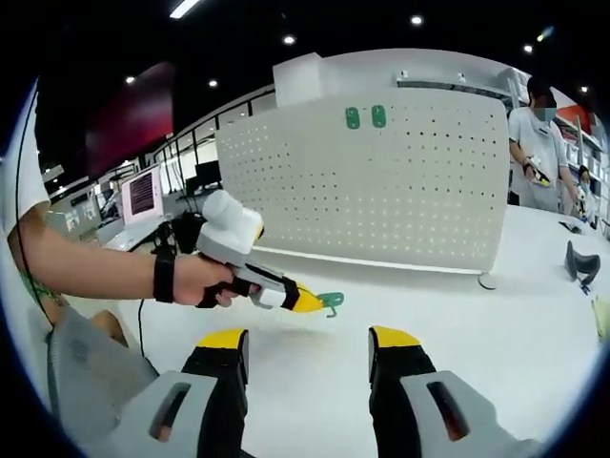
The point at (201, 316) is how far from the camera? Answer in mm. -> From the viewpoint of this photo, the point at (201, 316) is 337 millimetres away.
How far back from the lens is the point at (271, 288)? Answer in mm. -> The depth at the point at (271, 288) is 222 millimetres.
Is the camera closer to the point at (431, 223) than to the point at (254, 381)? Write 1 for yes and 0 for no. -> 0
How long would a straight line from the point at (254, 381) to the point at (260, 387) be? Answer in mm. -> The actual distance between the point at (254, 381) and the point at (260, 387) is close to 15 millimetres.
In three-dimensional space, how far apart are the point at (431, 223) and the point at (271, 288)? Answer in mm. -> The Euclidean distance from the point at (431, 223) to the point at (271, 288) measures 324 millimetres.
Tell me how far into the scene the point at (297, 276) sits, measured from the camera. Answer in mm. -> Seen from the camera, the point at (297, 276) lies at a depth of 441 millimetres.
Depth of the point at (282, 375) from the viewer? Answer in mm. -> The range from the camera to the point at (282, 375) is 220 millimetres.
